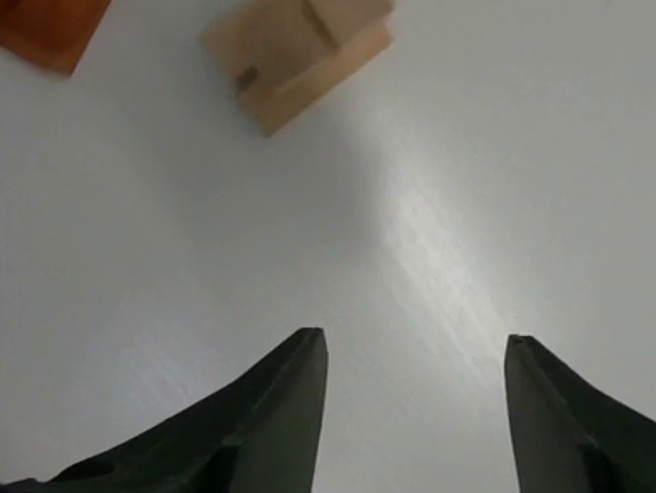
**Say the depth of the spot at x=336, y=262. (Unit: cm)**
Roughly 33.6 cm.

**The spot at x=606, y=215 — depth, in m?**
Roughly 0.333 m.

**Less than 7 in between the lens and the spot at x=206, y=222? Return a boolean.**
False

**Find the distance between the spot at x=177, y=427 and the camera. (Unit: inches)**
Roughly 3.7 in.

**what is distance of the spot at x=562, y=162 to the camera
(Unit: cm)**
Roughly 32.9 cm.

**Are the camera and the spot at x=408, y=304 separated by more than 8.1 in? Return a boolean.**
True

